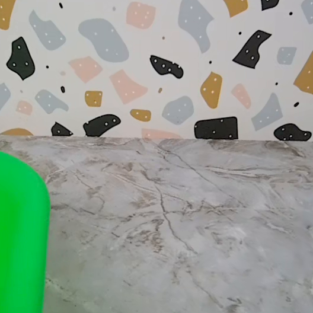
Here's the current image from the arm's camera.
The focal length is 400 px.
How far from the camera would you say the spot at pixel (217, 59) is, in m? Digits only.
0.50

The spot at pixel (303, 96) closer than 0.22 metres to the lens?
No.

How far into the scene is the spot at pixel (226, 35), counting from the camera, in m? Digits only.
0.49

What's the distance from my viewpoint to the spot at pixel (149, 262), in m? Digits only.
0.31

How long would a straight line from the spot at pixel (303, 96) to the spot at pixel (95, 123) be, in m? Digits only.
0.26

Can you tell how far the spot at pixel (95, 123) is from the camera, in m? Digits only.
0.51

